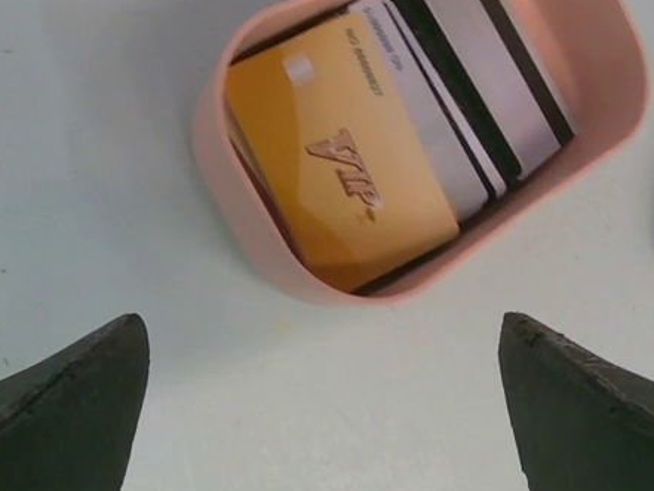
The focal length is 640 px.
Input: Estimate, in the real 3D scene, the distance from the peach-orange oval tray at pixel 602,28 to the credit cards at pixel 395,132.
Output: approx. 12.2 cm
Input: Give me the range from the camera to the spot at 473,71.
Output: approx. 26.2 cm
Input: The peach-orange oval tray at pixel 602,28 or the spot at 6,488, which one's closer?
Output: the spot at 6,488
